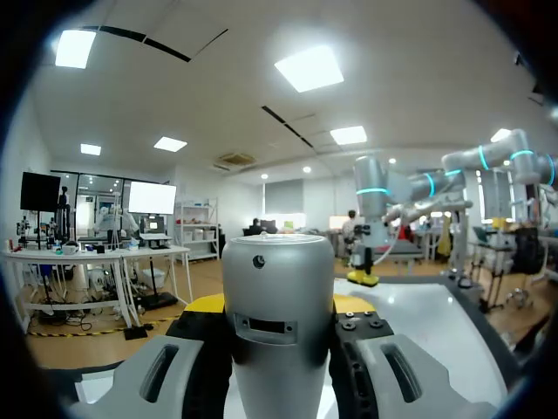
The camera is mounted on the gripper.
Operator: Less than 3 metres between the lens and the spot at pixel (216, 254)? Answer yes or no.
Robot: No.
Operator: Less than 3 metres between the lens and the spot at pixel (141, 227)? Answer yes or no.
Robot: Yes.
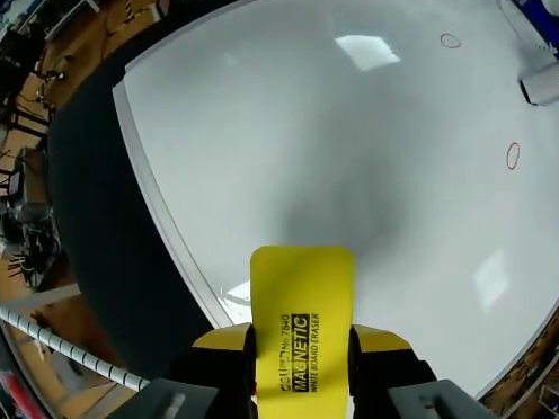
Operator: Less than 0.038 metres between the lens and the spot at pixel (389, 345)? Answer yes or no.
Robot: No.
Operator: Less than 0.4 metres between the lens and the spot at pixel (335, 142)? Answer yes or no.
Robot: Yes.
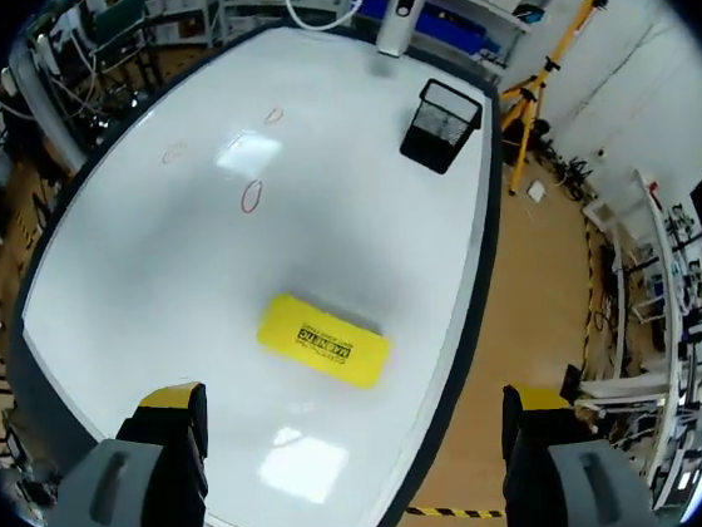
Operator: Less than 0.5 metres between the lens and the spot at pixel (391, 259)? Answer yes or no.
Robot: Yes.
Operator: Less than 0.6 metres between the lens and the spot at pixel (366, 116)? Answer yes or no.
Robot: Yes.
